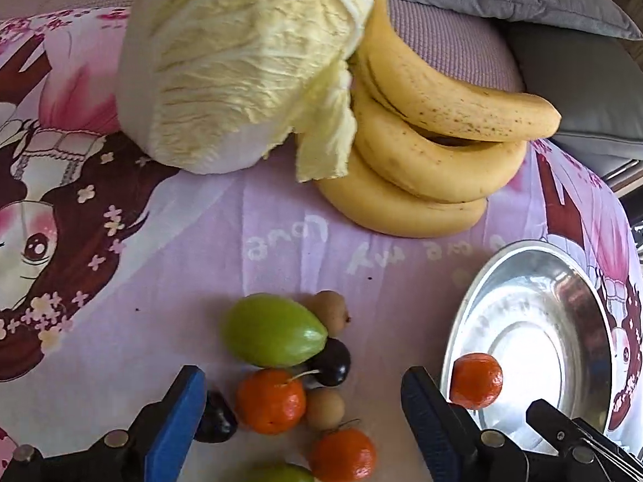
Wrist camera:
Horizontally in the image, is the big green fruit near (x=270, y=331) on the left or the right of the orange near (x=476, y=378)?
Left.

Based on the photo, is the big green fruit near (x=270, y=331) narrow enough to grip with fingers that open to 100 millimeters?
Yes.

